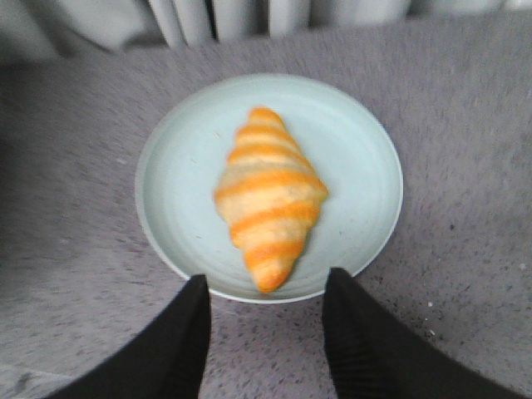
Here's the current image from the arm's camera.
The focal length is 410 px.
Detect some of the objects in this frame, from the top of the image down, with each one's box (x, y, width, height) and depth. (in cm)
light blue plate: [135, 75, 267, 228]; 35.3 cm
croissant: [214, 107, 114, 186]; 28.9 cm

